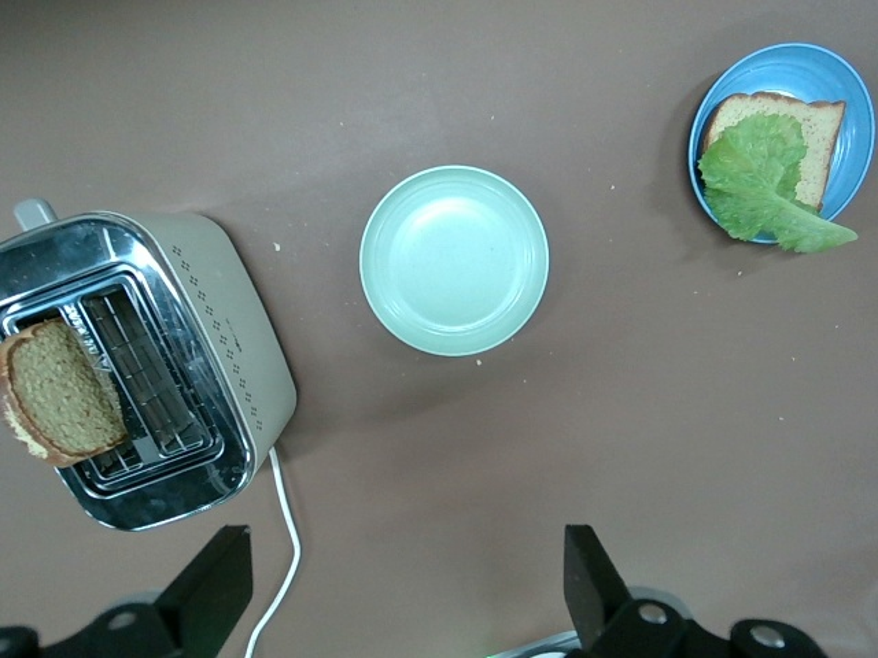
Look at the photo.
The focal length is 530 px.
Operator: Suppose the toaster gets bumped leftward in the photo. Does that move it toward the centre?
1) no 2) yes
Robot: 1
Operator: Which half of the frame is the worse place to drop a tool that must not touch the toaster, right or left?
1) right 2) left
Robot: 2
